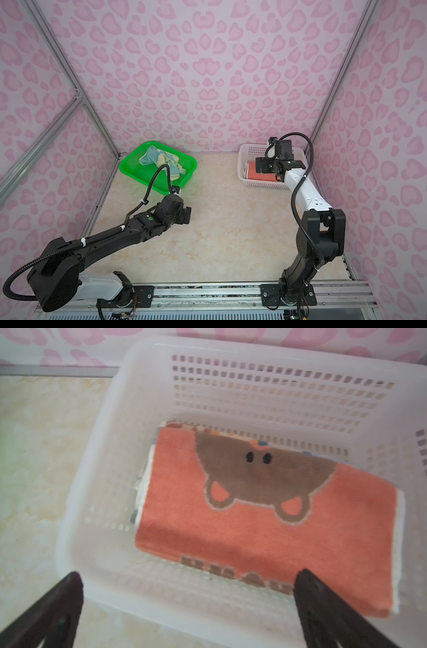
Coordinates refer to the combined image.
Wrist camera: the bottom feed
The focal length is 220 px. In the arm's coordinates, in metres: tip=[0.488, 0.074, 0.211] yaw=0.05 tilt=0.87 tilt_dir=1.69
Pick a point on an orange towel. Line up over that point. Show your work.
Orange towel: pixel (263, 534)
Going straight down, the gripper lands at: (196, 568)
Gap right in the image ≈ 0.073 m
Gap up in the image ≈ 0.031 m
Image right, in the arm's axes = (cos(yaw), sin(yaw)) = (cos(0.05), sin(0.05)) = (0.999, 0.050)
Image up, in the arm's axes = (-sin(yaw), cos(yaw)) = (-0.050, 0.999)
Move = gap right × image right + gap up × image up = 0.073 × (0.999, 0.050) + 0.031 × (-0.050, 0.999) = (0.071, 0.035) m
Target = tip + move = (0.488, 0.074) + (0.071, 0.035) = (0.559, 0.109) m
Length of the move = √(0.071² + 0.035²) = 0.079 m
Lined up before the move (within 0.02 m)? 0.079 ≥ 0.02, so no
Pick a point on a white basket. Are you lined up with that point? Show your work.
White basket: pixel (247, 349)
Going straight down, the gripper lands at: (196, 568)
Gap right in the image ≈ 0.065 m
Gap up in the image ≈ 0.211 m
Image right, in the arm's axes = (cos(yaw), sin(yaw)) = (cos(0.05), sin(0.05)) = (0.999, 0.050)
Image up, in the arm's axes = (-sin(yaw), cos(yaw)) = (-0.050, 0.999)
Move = gap right × image right + gap up × image up = 0.065 × (0.999, 0.050) + 0.211 × (-0.050, 0.999) = (0.054, 0.214) m
Target = tip + move = (0.488, 0.074) + (0.054, 0.214) = (0.542, 0.288) m
Length of the move = √(0.054² + 0.214²) = 0.221 m
Lined up (within 0.02 m)? 0.221 ≥ 0.02, so no
